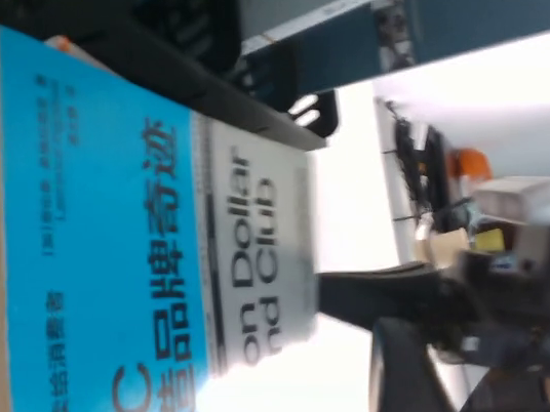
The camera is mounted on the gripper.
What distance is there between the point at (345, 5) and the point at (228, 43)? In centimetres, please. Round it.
6
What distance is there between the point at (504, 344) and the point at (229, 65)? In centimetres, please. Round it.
21
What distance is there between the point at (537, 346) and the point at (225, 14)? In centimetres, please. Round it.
25
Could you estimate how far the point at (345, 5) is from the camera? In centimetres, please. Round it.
30
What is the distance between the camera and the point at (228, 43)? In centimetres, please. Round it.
32
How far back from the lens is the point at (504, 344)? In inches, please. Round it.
14
